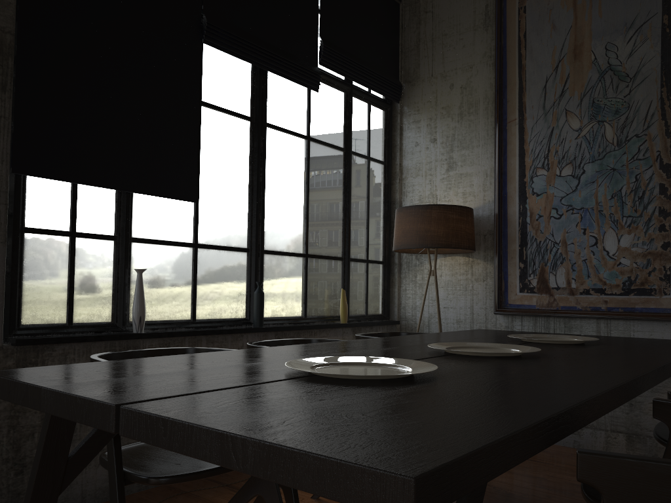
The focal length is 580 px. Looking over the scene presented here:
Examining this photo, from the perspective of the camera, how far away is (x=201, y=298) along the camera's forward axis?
4186mm

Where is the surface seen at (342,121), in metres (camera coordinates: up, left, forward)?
(1.41, -0.07, 5.50)

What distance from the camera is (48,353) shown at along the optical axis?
10.6 ft

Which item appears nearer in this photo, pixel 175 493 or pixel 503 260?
pixel 175 493

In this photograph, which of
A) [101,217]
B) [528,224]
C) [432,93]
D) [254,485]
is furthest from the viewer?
[432,93]

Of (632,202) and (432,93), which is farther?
(432,93)

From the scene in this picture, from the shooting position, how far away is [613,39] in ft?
15.7

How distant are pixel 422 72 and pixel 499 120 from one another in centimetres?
113

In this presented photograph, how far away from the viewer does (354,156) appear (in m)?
5.65

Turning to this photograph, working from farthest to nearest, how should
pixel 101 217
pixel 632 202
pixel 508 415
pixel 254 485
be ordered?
pixel 632 202
pixel 101 217
pixel 254 485
pixel 508 415

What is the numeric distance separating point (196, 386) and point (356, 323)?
3.79 m

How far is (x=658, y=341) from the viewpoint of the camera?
3678mm

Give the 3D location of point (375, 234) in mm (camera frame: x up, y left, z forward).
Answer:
(361, -410, 5909)

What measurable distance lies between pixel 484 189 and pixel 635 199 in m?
1.33

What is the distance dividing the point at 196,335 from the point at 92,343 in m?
0.72

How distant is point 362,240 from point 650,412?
2.87m

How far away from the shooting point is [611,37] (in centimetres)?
480

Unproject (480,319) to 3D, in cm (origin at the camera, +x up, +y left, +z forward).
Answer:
(-46, -137, 548)

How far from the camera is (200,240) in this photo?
4.19 metres

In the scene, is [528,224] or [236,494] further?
[528,224]

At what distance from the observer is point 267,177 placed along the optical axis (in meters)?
4.72

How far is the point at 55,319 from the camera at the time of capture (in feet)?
11.0

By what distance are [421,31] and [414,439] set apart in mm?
5725
